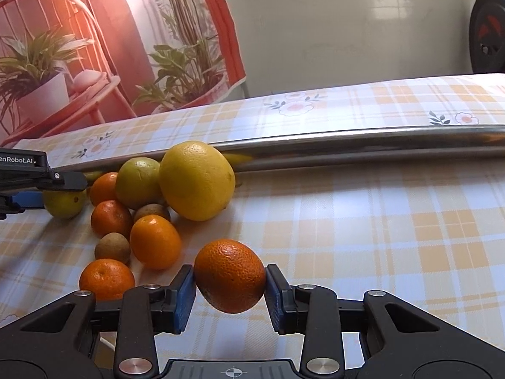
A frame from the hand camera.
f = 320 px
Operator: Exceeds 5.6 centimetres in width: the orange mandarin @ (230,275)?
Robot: No.
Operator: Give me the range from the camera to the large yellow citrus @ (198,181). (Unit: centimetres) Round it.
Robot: It's 22 centimetres away.
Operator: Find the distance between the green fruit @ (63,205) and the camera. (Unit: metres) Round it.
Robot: Its depth is about 0.29 metres.
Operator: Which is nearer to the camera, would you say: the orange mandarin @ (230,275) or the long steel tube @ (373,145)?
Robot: It's the orange mandarin.
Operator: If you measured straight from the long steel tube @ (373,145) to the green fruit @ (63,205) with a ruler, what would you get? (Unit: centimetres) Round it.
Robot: The distance is about 28 centimetres.
